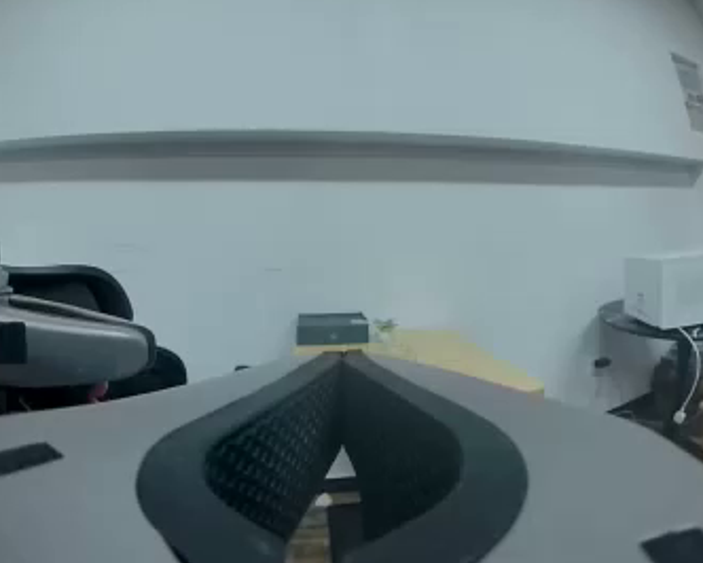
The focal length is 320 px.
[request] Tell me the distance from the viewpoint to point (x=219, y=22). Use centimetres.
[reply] 88.4 centimetres from the camera.
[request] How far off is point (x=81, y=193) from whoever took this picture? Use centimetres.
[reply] It's about 106.2 centimetres away.
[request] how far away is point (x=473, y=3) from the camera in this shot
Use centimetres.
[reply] Maybe 99.9 centimetres.
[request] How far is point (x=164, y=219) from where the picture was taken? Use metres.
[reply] About 1.128 metres from the camera.
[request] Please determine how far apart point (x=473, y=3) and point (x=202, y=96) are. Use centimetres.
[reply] Roughly 122.9 centimetres in a straight line.
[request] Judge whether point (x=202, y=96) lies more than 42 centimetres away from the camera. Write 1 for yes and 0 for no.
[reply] 1
